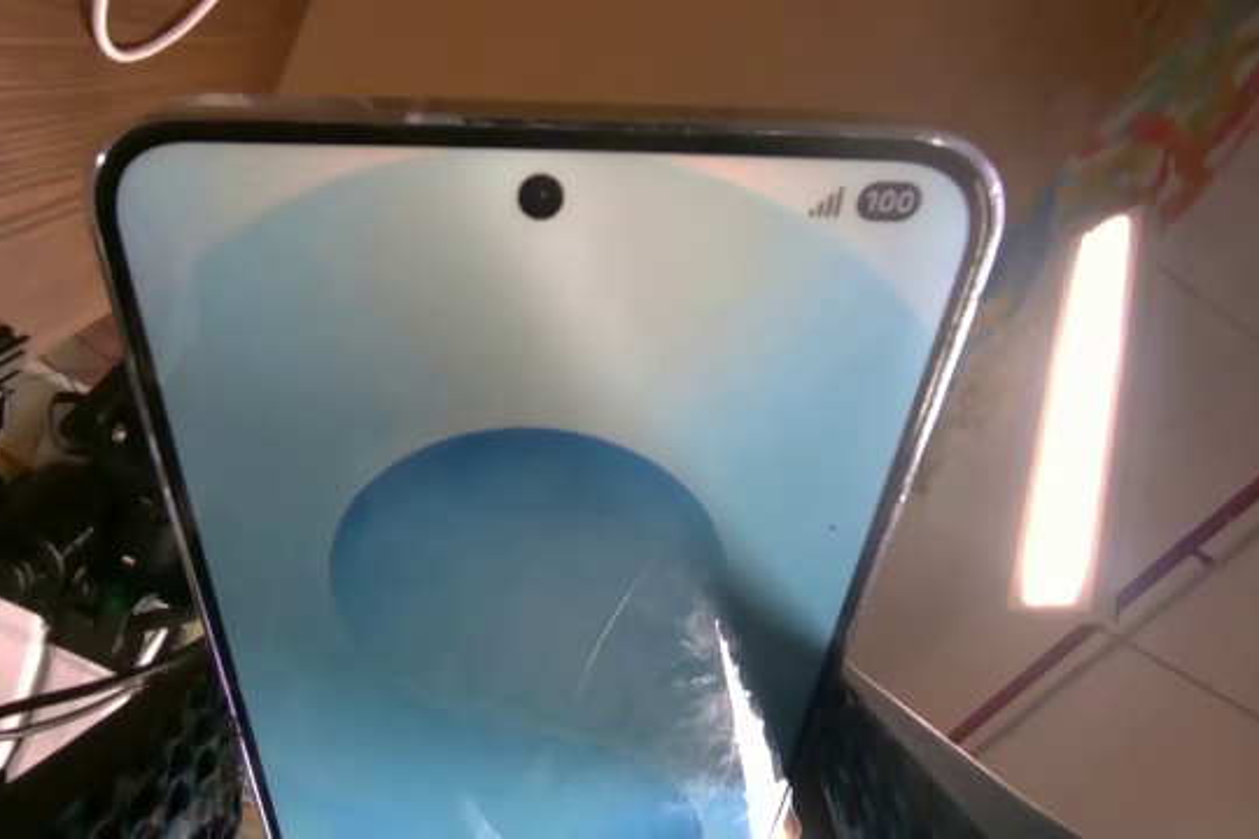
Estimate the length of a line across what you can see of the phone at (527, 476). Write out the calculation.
Actual size ≈ 7.3 cm
Edge pixels: (162, 476), (910, 476)
Apparent size = 910 − 162 = 748 px
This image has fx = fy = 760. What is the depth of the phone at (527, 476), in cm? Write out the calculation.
Distance = focal length × actual size ÷ apparent size = 760 × 7.3 ÷ 748 = 7.4 cm
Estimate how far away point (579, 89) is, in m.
0.810
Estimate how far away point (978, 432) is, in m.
2.691
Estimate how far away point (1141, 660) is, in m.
2.205
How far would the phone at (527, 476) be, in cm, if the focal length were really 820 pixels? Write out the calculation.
Distance = focal length × actual size ÷ apparent size = 820 × 7.3 ÷ 748 = 8.0 cm
